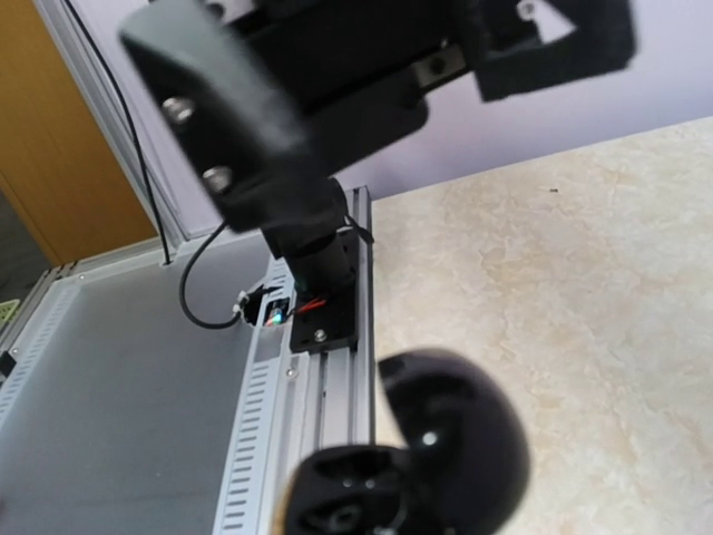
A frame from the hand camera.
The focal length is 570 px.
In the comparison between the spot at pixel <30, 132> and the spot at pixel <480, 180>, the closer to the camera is the spot at pixel <480, 180>.
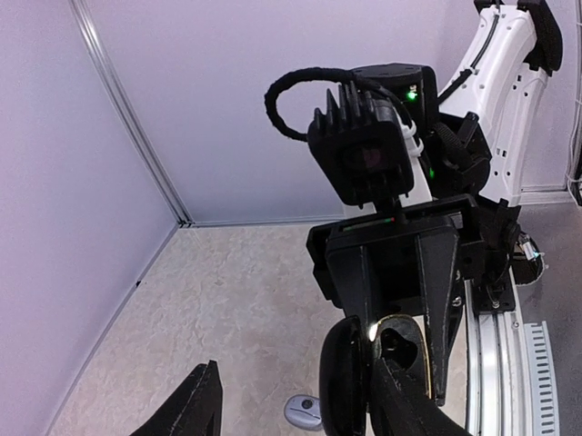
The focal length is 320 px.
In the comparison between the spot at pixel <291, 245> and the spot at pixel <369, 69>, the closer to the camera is the spot at pixel <369, 69>.
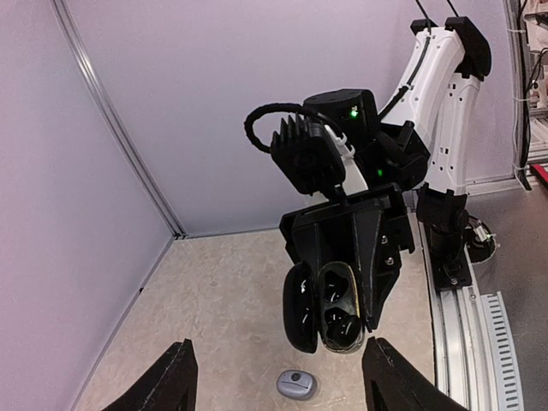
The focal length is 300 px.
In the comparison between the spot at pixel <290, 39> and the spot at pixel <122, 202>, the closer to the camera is the spot at pixel <290, 39>.
